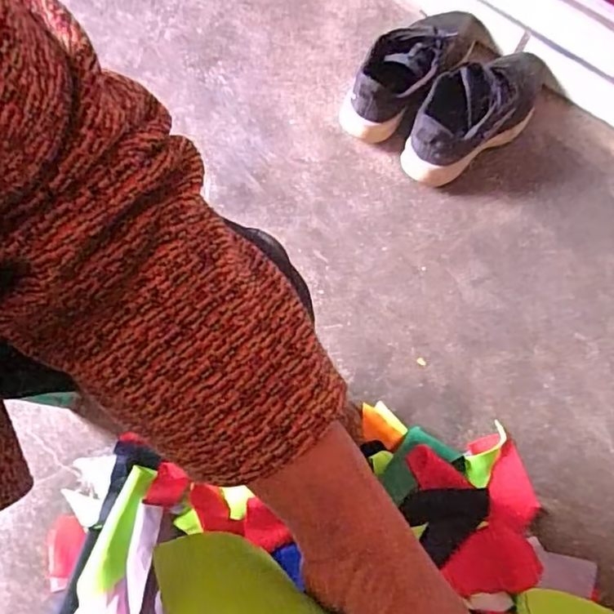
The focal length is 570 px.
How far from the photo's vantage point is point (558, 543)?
688mm

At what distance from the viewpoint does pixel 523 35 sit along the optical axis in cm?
85.9

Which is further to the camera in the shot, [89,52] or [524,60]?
[524,60]

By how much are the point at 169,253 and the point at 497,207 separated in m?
0.683

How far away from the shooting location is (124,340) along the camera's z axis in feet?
0.803

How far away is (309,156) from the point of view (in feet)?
2.763

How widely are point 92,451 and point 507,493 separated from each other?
0.513 metres

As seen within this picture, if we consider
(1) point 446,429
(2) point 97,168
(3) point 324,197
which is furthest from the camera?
(3) point 324,197

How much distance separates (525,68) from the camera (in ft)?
2.847

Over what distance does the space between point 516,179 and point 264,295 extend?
68.1 centimetres

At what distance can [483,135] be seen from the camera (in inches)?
30.43

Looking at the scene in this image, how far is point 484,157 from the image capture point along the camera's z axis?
33.11 inches

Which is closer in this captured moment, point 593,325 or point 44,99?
point 44,99

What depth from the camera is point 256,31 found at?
2.969ft

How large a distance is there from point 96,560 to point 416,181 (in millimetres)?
635

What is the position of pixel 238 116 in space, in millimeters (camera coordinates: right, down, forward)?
(-102, -285, 859)

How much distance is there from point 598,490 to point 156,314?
2.201 feet

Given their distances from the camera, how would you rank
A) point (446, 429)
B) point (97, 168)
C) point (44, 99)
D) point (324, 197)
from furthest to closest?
point (324, 197) > point (446, 429) > point (97, 168) > point (44, 99)

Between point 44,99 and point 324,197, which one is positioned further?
point 324,197

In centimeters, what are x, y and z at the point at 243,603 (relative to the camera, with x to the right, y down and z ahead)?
(-2.8, 13.2, 25.5)

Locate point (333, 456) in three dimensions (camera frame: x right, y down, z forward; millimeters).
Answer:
(11, 65, 247)

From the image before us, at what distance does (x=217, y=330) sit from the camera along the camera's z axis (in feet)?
0.815
